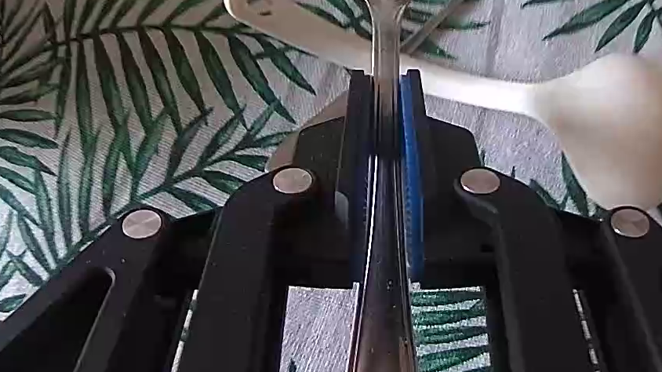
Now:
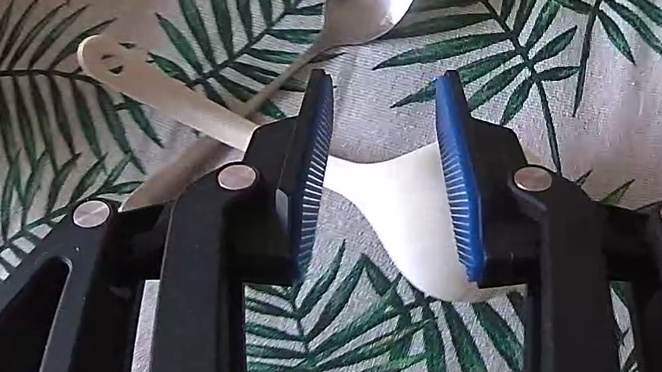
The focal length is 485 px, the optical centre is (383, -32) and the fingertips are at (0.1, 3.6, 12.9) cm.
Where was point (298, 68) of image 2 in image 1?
[453, 8]
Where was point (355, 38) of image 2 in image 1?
out of view
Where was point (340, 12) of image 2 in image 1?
out of view
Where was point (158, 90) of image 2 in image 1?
[311, 33]
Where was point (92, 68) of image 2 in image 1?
[240, 12]
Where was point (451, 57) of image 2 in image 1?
out of view
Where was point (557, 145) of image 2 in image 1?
out of view
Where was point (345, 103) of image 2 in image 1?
[501, 38]
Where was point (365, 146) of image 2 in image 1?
[524, 75]
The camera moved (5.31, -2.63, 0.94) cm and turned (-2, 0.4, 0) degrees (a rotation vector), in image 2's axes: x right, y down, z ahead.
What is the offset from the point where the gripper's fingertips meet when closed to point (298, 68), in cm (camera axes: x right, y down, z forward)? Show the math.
Same point in image 1: (453, 8)
Lens distortion: small
Without the rotation = (453, 8) rotated by (2, -0.4, 0) degrees = (449, -9)
Parallax in x = 449 − 298 = 151 px
Pixels from centre = 449 − 383 = 66 px
Depth = (focal length × move right − pixels from centre × move ahead) / parallax = (485 × 5.31 − 66 × 0.94) / 151 = (2575.35 − 62.04) / 151 = 2513.31 / 151 = 16.6 cm
Right of the camera ≈ -3.0 cm
Down from the camera ≈ 3.6 cm
From the fingertips = (right, down, depth) − fingertips = (-3.0, 3.6, 16.6) − (0.1, 3.6, 12.9) = (-3.1, 0.0, 3.7) cm
Between the fingers? no
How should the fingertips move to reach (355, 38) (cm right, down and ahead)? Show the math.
Same point in image 1: out of view, so can't triangulate
Estimated depth ≈ 16.9 cm
Right of the camera = (x − centre x) × depth / focal length = (355 − 383) × 16.9 / 485 = -1.0 cm
Down from the camera = (y − centre y) × depth / focal length = (38 − (-32)) × 16.9 / 485 = 2.4 cm
From the fingertips = (right, down, depth) − fingertips = (-1.0, 2.4, 16.9) − (0.1, 3.6, 12.9) = (-1.1, -1.2, 4.0) cm
Between the fingers? no
